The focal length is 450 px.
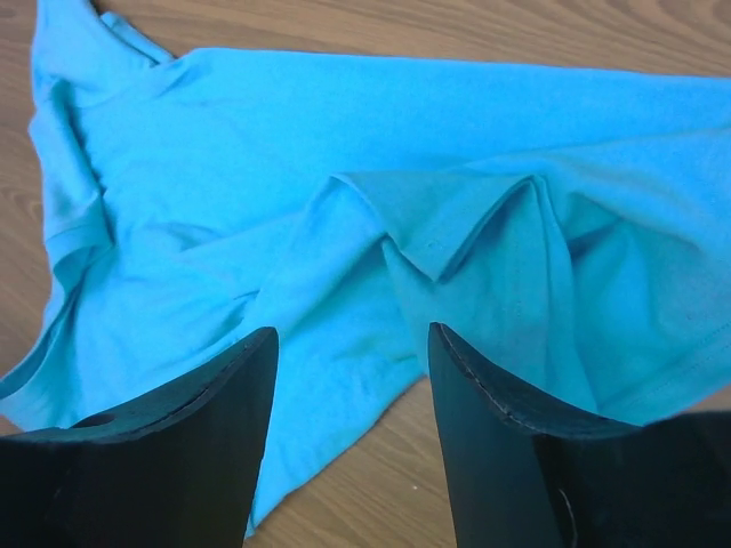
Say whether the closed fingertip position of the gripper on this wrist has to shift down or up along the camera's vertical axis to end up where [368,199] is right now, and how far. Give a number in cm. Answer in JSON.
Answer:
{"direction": "up", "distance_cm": 5.4}

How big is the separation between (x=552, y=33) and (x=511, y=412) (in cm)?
19.4

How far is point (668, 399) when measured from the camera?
0.19m

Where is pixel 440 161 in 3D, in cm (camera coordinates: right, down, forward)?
(3.7, -6.0, 23.2)

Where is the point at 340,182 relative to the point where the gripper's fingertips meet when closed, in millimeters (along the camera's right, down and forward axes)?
(-8, -65, 67)

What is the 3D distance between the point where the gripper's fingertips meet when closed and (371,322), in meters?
0.11

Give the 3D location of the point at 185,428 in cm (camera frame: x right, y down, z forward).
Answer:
(-3.1, 2.6, 7.6)

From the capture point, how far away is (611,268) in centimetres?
19.7

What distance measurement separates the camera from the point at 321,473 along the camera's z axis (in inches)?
11.16

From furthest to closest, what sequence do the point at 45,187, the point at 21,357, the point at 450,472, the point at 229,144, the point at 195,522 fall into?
the point at 21,357, the point at 45,187, the point at 229,144, the point at 450,472, the point at 195,522

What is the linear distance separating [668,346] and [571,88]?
0.12 meters

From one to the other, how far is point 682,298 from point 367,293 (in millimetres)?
148

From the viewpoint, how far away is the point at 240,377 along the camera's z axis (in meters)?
0.11

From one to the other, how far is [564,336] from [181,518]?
0.558 ft

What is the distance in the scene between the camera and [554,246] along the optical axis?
19.1 cm

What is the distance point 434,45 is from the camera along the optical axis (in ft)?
0.75

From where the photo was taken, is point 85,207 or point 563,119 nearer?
point 563,119

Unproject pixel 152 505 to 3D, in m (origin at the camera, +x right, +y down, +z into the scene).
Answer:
(-0.031, 0.033, 0.065)

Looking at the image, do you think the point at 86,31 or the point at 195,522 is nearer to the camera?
the point at 195,522

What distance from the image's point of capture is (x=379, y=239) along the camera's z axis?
0.716 ft

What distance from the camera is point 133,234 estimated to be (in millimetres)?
345

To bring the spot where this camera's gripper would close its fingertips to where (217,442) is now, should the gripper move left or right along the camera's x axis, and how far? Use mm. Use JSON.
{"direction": "left", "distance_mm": 25}

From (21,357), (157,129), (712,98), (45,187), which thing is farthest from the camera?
(21,357)

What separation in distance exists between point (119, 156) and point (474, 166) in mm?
281

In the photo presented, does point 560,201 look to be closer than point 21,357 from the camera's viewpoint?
Yes

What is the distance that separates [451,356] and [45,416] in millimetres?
422

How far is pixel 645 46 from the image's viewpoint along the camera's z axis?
187 mm
